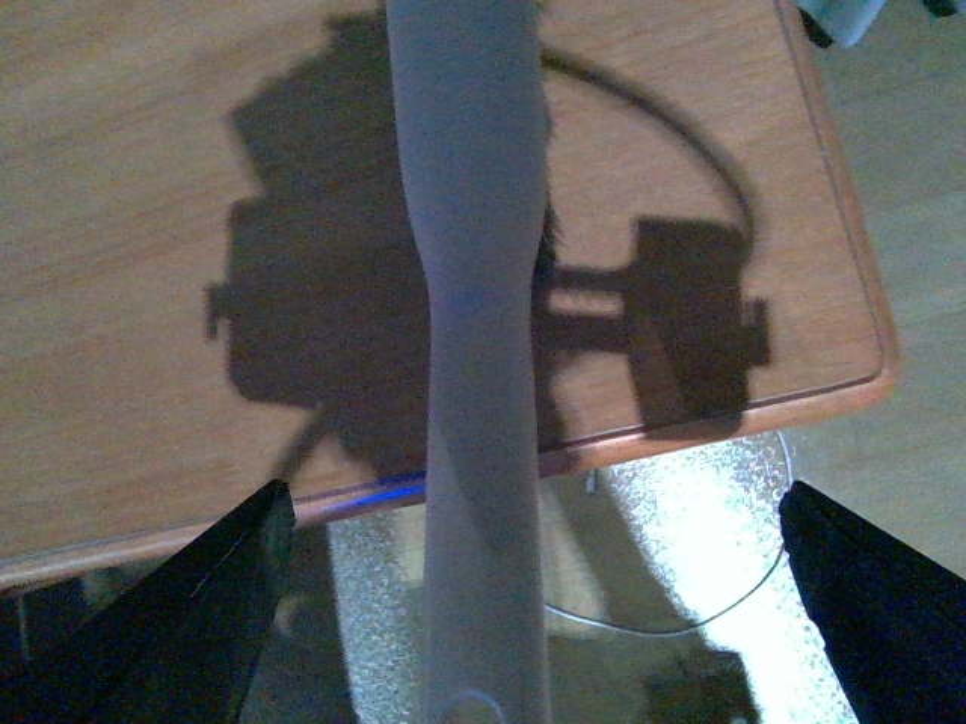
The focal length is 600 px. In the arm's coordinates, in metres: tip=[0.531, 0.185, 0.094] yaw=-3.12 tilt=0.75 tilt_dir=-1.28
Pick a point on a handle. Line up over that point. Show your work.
Handle: at (468, 303)
Spot straight below the gripper: (552, 500)
Error right in the image ≈ -0.019 m
Error up in the image ≈ 0.045 m
Image right, in the arm's axes = (cos(yaw), sin(yaw)) = (cos(-3.12), sin(-3.12)) = (-1.000, -0.022)
Image up, in the arm's axes = (-sin(yaw), cos(yaw)) = (0.022, -1.000)
Move = error right × image right + error up × image up = -0.019 × (-1.000, -0.022) + 0.045 × (0.022, -1.000) = (0.020, -0.045) m
Goal = tip + move = (0.531, 0.185) + (0.020, -0.045) = (0.551, 0.140) m
Distance to move = √(0.020² + (-0.045)²) = 0.049 m
Lined up before moving (within 0.02 m)? 0.049 ≥ 0.02, so no
